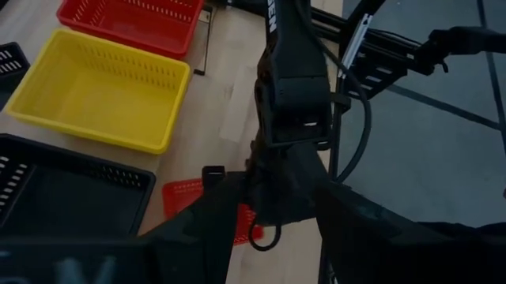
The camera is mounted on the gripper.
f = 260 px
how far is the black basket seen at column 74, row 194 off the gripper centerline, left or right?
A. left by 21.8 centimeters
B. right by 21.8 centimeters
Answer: A.
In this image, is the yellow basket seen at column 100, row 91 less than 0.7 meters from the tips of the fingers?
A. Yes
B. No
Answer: A.
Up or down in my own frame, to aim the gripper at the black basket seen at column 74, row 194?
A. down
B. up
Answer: A.
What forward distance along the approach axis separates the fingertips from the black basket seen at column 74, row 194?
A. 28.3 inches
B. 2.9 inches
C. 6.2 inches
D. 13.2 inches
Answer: C.
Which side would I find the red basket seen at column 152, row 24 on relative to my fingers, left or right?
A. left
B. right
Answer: A.
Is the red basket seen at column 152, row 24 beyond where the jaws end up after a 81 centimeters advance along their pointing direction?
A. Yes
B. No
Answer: B.
